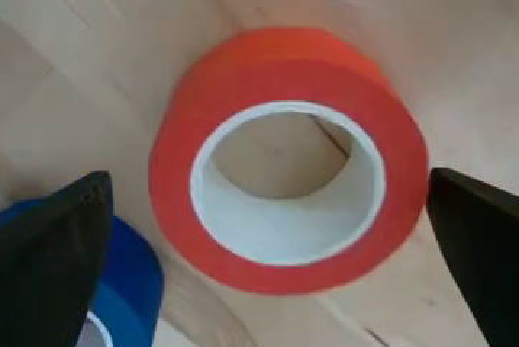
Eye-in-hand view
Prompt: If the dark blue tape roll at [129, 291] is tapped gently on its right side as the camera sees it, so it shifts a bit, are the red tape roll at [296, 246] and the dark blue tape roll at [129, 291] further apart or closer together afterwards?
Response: further apart

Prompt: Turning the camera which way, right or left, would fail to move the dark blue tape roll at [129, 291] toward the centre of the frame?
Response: right

